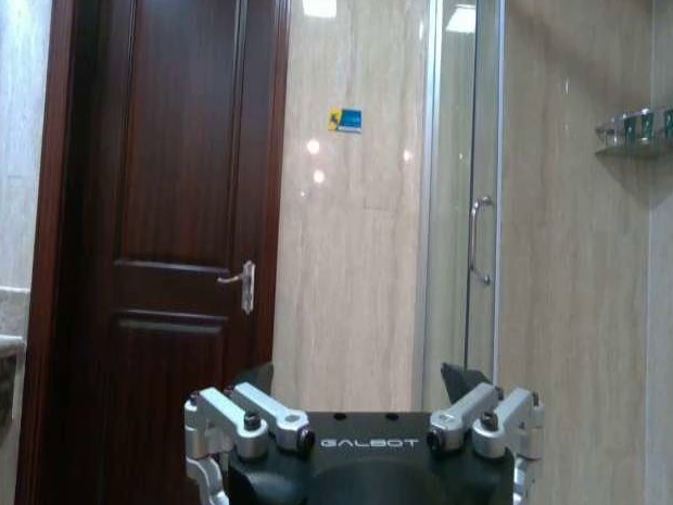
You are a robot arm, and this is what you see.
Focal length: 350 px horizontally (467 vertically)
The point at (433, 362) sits 1184 mm from the camera.
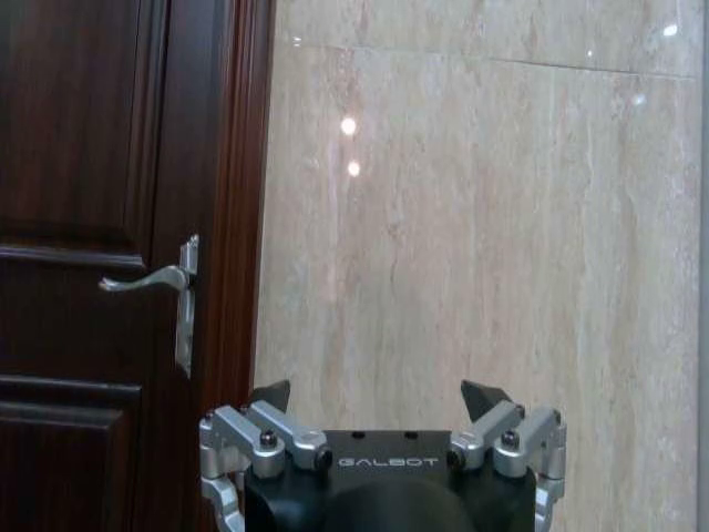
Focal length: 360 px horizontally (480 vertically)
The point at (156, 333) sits 492 mm from the camera.
